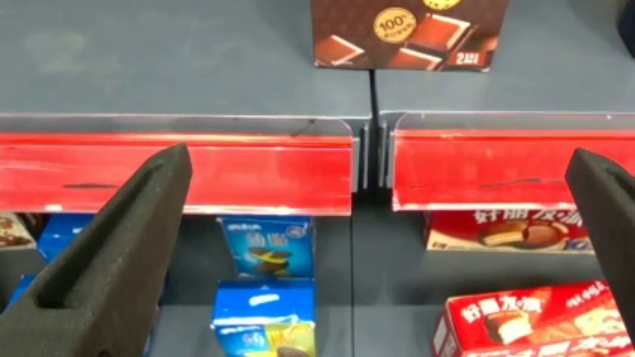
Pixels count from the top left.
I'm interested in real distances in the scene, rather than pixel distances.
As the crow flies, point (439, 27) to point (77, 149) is 17.2 centimeters.
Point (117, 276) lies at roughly 8.4 centimeters from the camera.
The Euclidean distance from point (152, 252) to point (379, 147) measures 14.2 centimeters.
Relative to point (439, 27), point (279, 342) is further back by 26.2 centimeters.
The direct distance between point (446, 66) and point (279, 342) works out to 33.9 centimeters.
